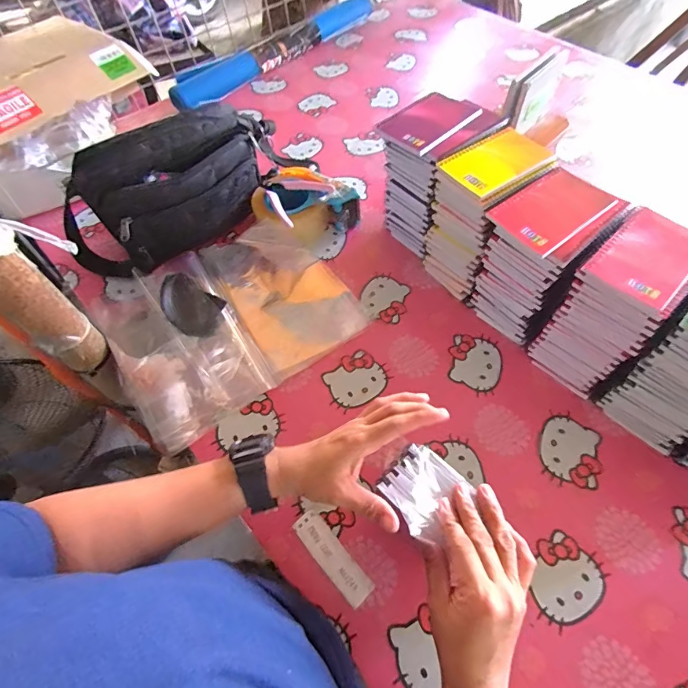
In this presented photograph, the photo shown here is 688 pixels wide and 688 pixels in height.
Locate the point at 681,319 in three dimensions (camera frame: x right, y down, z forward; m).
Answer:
(0.324, -0.023, 0.389)

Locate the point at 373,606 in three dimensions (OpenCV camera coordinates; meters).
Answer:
(0.031, 0.274, 0.423)

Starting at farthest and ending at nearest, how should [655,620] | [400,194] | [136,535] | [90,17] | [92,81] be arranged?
[90,17], [92,81], [400,194], [655,620], [136,535]

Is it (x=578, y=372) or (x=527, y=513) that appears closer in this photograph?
(x=527, y=513)

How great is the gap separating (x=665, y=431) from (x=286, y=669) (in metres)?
0.476

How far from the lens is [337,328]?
591 mm

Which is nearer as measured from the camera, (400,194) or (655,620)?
(655,620)

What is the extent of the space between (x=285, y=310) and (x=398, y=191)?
252 mm

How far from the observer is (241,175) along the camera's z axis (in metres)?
0.641

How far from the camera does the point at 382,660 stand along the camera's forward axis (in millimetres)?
399

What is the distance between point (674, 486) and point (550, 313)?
9.55 inches

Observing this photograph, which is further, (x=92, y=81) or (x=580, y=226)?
(x=92, y=81)

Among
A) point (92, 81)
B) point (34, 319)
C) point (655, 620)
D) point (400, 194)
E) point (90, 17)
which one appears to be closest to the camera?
point (655, 620)

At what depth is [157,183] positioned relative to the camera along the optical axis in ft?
1.882

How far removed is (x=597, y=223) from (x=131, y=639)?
543 millimetres

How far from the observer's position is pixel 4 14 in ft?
4.064

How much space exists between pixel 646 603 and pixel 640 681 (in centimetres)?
6.9

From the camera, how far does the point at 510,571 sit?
30.6 cm

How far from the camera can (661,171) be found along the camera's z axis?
0.776 meters

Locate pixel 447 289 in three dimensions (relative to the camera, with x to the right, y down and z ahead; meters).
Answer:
(0.159, -0.084, 0.627)

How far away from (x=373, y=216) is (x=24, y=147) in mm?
546

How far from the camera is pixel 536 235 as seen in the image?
1.476 ft

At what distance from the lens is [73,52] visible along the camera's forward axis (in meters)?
0.684
